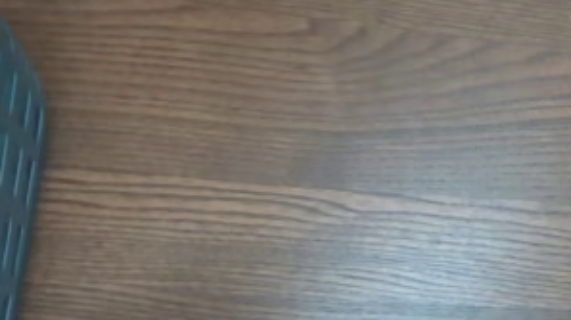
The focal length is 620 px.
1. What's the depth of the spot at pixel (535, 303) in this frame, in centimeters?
around 38.5 cm
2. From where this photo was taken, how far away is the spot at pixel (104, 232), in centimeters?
around 40.8 cm
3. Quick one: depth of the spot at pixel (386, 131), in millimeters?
around 422 mm
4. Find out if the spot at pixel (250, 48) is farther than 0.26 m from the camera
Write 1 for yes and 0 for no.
1
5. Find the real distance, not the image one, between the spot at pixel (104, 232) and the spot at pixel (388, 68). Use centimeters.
around 21.2 cm
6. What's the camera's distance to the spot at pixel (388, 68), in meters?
around 0.435 m
